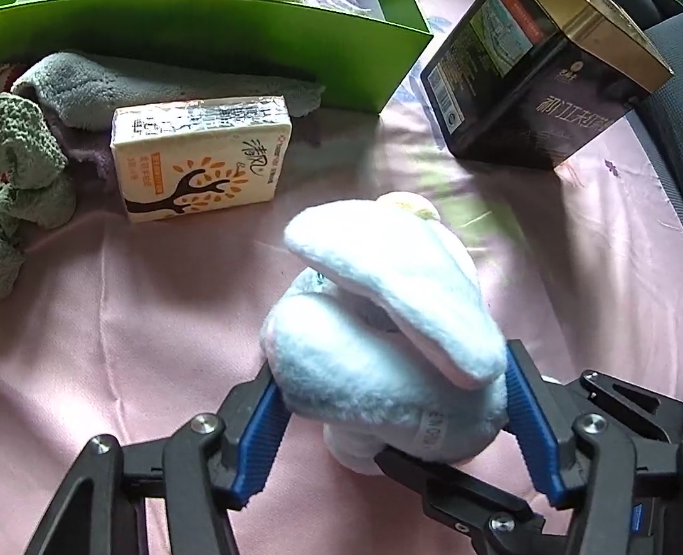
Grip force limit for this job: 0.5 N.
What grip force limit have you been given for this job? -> My grip force limit for this job is 0.5 N.
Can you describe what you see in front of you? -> My gripper's jaws are around a pale, fluffy plush toy above a shiny pink cloth. Behind it are a small packet with a tree design, a dark box with a gold-coloured end, and part of a green box. Some greyish and green fabric lies on the left.
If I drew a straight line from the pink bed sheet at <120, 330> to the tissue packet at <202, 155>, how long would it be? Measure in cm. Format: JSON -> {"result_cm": 8.0}
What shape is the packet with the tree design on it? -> It is a rectangular block.
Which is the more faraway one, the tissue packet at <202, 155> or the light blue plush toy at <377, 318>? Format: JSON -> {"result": "tissue packet"}
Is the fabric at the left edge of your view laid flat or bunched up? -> Bunched up
